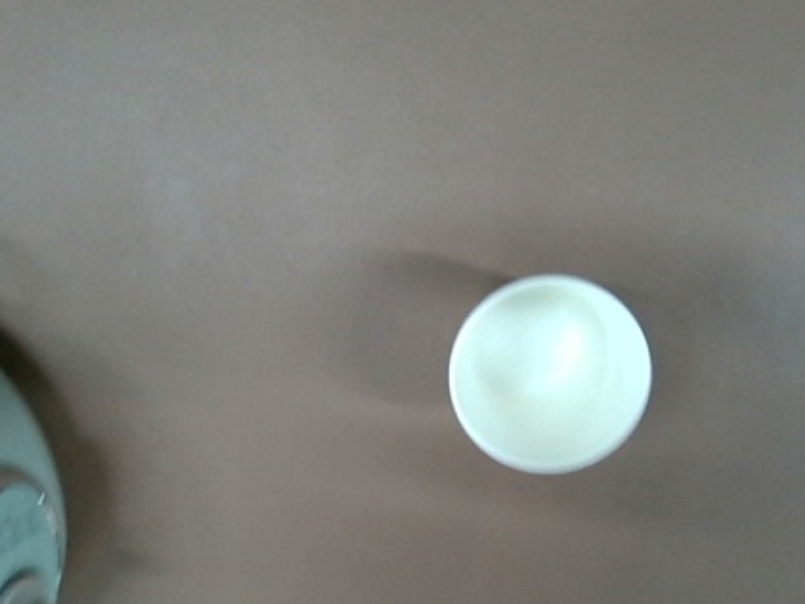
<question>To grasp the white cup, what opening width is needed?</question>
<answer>The white cup: about 77 millimeters.</answer>
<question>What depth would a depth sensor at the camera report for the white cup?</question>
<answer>It's about 303 millimeters away.</answer>
